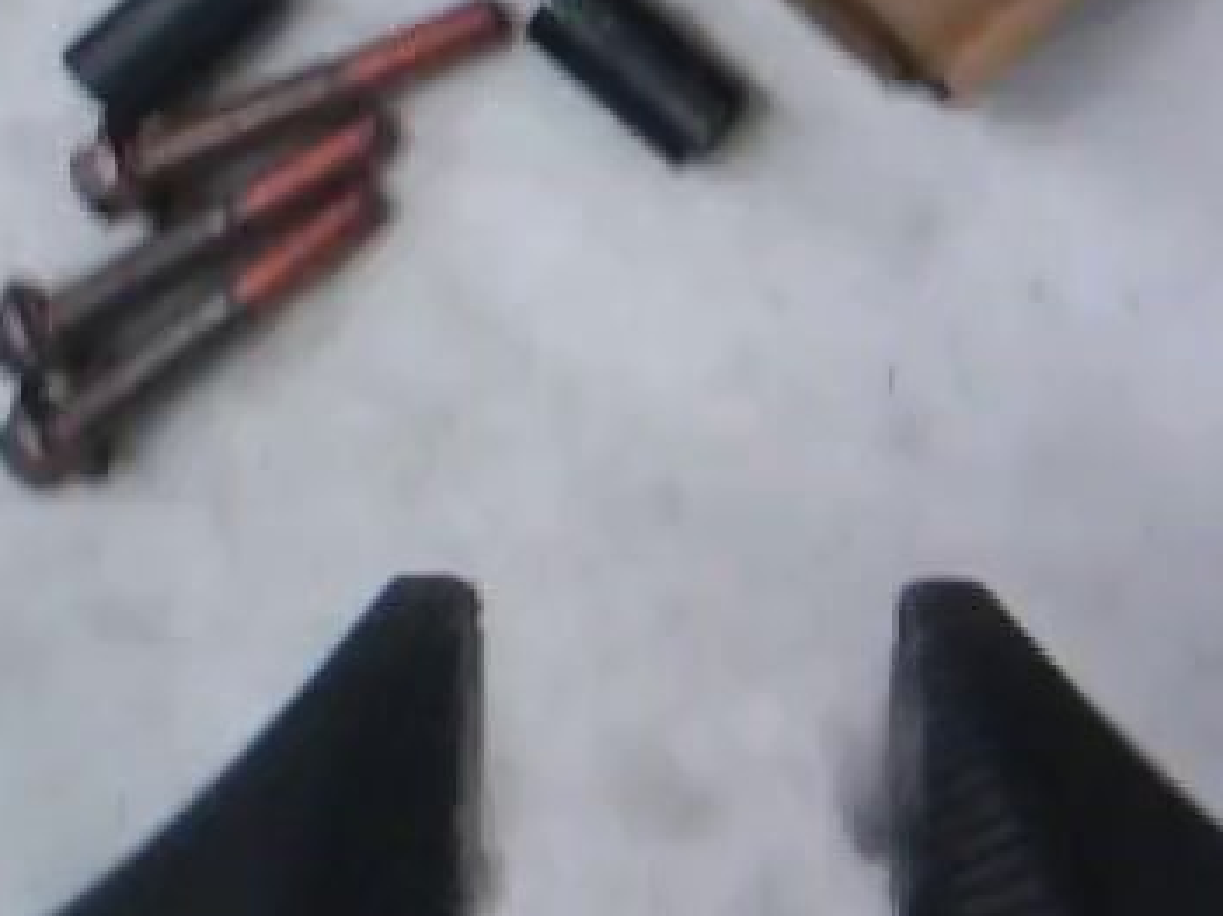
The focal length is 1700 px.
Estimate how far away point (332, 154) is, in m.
0.274
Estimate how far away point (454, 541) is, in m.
0.282
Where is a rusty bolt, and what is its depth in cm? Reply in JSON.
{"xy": [130, 172], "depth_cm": 27.2}
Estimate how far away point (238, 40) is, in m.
0.276
